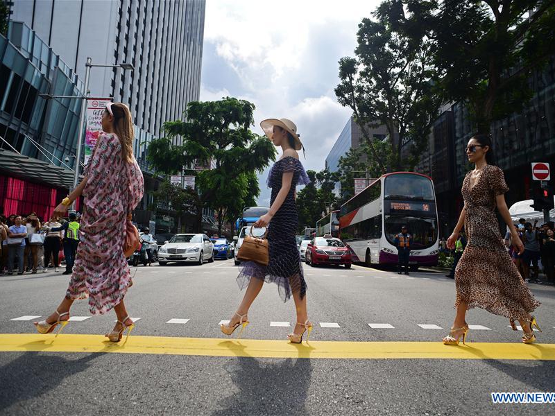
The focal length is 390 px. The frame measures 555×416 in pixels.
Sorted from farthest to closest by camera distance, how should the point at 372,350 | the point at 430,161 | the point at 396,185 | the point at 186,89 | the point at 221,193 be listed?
the point at 186,89
the point at 430,161
the point at 221,193
the point at 396,185
the point at 372,350

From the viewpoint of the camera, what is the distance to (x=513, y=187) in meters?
28.3

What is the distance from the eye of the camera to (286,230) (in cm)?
347

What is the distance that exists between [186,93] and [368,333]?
7959 cm

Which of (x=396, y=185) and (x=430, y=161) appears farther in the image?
(x=430, y=161)

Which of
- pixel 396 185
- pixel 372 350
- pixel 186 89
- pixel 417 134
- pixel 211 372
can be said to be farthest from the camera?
pixel 186 89

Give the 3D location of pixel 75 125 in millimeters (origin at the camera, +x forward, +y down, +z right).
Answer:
(27542, -5769, -14057)

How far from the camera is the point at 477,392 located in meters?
2.30

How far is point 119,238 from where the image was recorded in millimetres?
3273

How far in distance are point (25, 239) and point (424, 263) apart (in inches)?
575

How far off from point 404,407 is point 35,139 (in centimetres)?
2601

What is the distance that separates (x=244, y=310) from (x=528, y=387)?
212cm

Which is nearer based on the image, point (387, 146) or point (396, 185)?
point (396, 185)

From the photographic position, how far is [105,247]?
319cm

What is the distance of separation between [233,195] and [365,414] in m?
27.9

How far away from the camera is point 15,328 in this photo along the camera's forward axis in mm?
3772

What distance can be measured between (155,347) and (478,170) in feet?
10.9

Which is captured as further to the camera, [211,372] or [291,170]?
[291,170]

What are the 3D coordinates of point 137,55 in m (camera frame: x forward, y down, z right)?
(52.75, -20.39, -18.69)

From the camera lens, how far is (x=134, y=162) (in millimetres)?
3428

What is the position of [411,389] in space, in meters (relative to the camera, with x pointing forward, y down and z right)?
(2.33, 1.09, 0.81)

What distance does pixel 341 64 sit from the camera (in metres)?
23.9

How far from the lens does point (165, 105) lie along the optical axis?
63296mm
